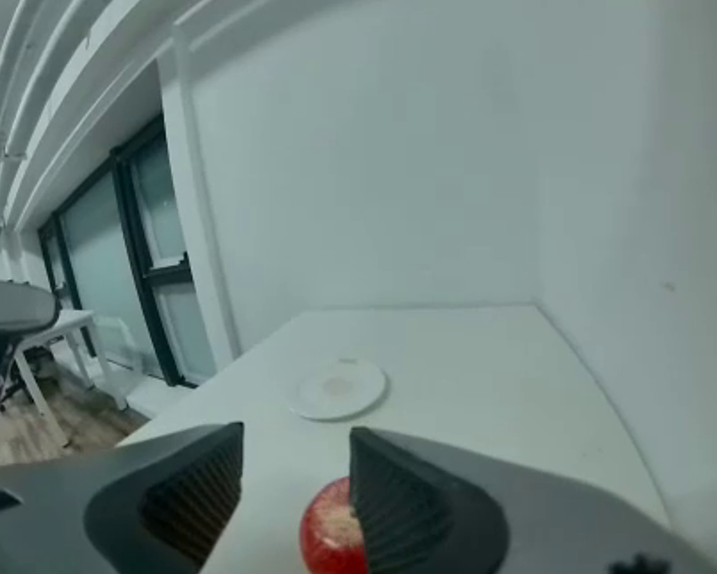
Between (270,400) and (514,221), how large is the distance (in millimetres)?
606

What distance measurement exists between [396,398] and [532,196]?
513mm

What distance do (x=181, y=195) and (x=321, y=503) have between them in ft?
3.201

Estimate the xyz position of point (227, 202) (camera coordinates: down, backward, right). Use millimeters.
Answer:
(-282, -777, -415)

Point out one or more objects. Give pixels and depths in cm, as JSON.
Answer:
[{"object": "apple", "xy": [334, 541], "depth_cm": 12.4}, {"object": "plate", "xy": [337, 391], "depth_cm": 37.0}]

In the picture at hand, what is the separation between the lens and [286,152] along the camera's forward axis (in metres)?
0.675

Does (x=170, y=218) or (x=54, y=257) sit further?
(x=54, y=257)

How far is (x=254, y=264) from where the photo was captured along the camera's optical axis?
80.8 cm

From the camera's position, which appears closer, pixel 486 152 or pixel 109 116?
pixel 486 152

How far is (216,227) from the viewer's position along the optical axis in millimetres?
816

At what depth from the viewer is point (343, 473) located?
240mm

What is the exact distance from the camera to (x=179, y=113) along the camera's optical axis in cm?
69.0

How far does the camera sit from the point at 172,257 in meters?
1.349

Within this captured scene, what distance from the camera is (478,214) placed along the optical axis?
1.944ft

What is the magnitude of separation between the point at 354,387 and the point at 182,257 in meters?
1.398

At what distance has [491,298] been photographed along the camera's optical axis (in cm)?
63.2

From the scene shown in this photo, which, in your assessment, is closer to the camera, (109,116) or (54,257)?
(109,116)

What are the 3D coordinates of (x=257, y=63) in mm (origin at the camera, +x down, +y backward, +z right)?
(-664, -616, -259)
